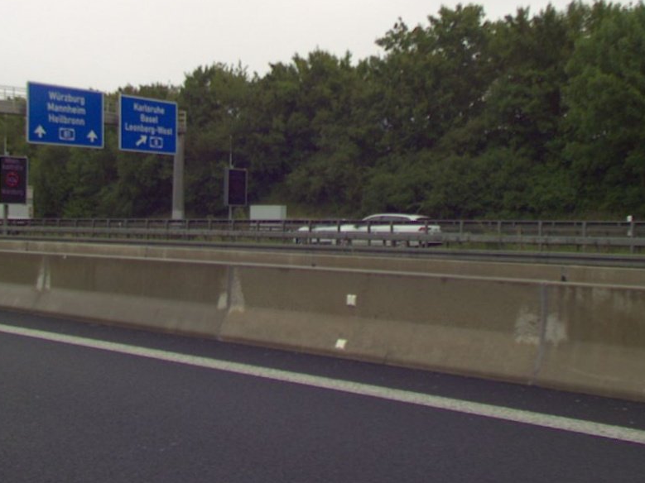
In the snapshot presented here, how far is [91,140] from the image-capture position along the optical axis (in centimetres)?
4978

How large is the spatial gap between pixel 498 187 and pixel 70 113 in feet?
83.2

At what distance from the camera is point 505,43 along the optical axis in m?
50.7

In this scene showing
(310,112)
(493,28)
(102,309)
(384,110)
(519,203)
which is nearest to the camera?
(102,309)

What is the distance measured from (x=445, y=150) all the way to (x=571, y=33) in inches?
373

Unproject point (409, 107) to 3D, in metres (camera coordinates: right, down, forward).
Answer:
(5.31, -8.11, 51.49)

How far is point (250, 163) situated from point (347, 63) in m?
10.6

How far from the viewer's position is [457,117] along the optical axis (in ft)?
172

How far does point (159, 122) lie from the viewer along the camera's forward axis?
2137 inches

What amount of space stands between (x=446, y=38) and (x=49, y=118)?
2497cm

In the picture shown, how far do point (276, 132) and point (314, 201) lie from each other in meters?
7.46

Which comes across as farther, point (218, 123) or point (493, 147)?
point (218, 123)

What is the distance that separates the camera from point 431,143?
53.9 metres

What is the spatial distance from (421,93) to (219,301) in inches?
1751

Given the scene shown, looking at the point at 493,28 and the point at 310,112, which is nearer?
the point at 493,28

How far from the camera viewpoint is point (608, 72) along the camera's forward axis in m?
40.8

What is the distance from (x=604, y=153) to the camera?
41829mm

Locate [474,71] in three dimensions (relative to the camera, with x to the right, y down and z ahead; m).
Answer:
(9.42, -10.39, 52.15)

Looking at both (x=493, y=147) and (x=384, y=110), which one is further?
(x=384, y=110)

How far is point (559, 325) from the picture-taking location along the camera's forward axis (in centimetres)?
674

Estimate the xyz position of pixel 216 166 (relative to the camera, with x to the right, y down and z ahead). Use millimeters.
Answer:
(-7744, -5326, 59462)

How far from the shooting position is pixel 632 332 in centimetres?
641

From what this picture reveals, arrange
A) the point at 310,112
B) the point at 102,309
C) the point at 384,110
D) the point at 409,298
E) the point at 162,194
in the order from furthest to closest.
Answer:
the point at 162,194, the point at 310,112, the point at 384,110, the point at 102,309, the point at 409,298
